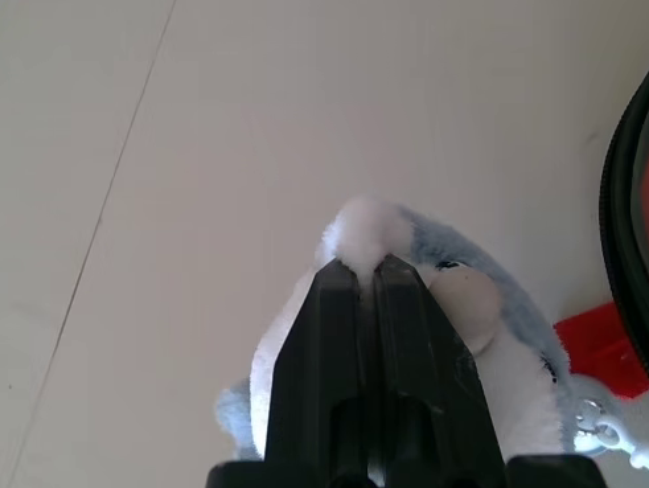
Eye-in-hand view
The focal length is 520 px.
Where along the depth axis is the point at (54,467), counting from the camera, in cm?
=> 33cm
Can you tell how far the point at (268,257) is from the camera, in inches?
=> 11in
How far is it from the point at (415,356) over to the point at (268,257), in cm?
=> 19cm
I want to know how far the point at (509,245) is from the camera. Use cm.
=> 19cm
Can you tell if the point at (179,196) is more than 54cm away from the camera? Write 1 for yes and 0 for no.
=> 0
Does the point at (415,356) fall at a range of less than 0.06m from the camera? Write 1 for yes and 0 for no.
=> 0
